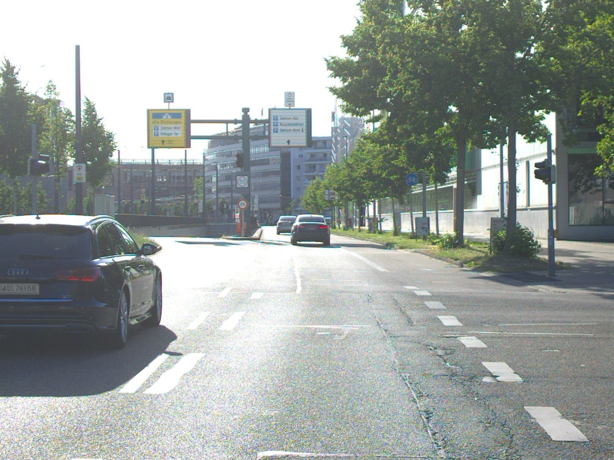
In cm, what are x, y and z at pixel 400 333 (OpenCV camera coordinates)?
(116, 128, 1666)

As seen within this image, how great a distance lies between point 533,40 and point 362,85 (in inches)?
366

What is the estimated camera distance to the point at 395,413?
33.3 ft

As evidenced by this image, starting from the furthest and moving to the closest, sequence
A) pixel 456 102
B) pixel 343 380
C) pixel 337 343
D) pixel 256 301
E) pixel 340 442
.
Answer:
pixel 456 102, pixel 256 301, pixel 337 343, pixel 343 380, pixel 340 442

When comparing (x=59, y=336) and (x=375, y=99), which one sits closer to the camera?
(x=59, y=336)

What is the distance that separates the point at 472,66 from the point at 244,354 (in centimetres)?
2754

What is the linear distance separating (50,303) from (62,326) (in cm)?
25

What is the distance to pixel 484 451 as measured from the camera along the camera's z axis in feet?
28.2

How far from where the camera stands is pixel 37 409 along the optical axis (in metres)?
10.2

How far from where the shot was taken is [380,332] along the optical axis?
16869 mm

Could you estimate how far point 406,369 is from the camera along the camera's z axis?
12.9 m

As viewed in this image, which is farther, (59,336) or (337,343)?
(337,343)

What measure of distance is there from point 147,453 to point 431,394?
3415 millimetres

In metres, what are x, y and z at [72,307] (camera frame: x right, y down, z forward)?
(-2.25, 0.74, 12.97)

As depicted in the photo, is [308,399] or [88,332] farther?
[88,332]

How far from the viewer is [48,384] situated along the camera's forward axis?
11609 millimetres

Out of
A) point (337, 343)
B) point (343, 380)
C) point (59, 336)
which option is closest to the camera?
point (343, 380)

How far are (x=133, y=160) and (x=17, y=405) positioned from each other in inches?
2147

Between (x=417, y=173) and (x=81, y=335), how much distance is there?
5057cm

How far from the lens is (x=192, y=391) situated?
1131 cm

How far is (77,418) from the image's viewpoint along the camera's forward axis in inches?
385

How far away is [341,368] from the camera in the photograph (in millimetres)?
12919

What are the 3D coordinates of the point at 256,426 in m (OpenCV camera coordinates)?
(-0.36, 1.39, 9.57)
